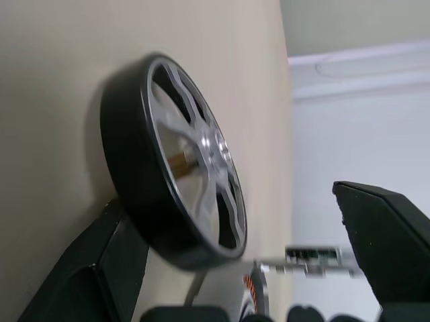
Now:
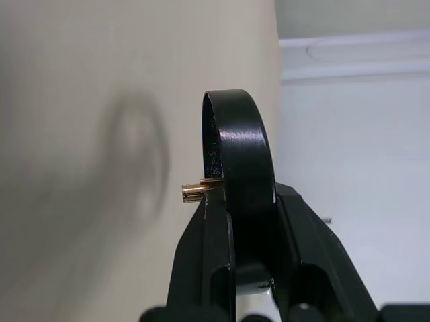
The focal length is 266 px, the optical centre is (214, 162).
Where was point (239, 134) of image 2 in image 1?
moved
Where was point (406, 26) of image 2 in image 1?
[422, 36]
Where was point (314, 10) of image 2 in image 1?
[321, 25]
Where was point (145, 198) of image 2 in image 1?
hidden
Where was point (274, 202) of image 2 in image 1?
on the gripper
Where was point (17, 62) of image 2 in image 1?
out of view
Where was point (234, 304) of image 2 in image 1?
on the gripper
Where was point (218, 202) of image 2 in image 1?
on the gripper
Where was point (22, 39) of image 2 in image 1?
out of view
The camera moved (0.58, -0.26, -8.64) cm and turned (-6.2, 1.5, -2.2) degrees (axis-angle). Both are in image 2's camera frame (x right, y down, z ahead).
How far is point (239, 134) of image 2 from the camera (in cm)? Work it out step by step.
Same point in image 1: it moved, so can't triangulate
Depth by eye ~ 8.2 cm
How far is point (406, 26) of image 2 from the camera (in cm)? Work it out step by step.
Same point in image 1: (422, 36)
Lens distortion: too large to triangulate
Depth by eye ~ 90.6 cm
